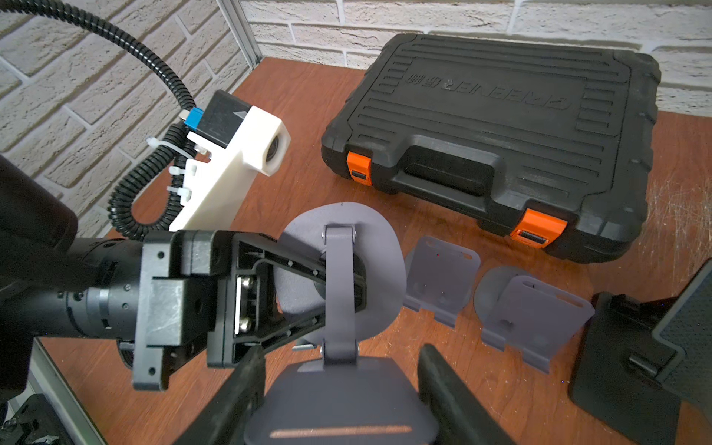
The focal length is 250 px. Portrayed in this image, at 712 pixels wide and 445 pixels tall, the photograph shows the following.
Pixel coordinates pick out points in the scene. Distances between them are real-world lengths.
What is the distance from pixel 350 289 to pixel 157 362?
0.312ft

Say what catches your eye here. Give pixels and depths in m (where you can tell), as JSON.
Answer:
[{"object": "ribbed case", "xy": [501, 127], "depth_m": 0.308}, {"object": "phone stand", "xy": [338, 284], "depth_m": 0.128}, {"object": "darker stand", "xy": [624, 370]}]

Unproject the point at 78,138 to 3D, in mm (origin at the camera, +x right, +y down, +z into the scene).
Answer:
(-490, -138, 460)

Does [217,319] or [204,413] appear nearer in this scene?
[204,413]

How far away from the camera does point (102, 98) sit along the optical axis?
1.558ft

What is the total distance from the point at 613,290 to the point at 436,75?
0.33m

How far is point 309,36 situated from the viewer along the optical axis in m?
0.58

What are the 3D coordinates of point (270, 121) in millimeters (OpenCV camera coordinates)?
(-44, -55, 152)

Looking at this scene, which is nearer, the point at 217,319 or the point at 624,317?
the point at 217,319

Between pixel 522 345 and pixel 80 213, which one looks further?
pixel 80 213

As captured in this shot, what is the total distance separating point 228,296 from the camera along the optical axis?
13.6 cm

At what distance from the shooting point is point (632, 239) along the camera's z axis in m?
0.23

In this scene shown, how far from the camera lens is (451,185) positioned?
346 millimetres

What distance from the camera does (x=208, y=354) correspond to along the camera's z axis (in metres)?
0.14

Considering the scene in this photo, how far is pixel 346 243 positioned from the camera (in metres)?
0.14

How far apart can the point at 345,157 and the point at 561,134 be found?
25.7cm

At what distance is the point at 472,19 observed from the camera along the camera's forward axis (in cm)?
39.0

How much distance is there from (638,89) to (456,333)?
0.34m
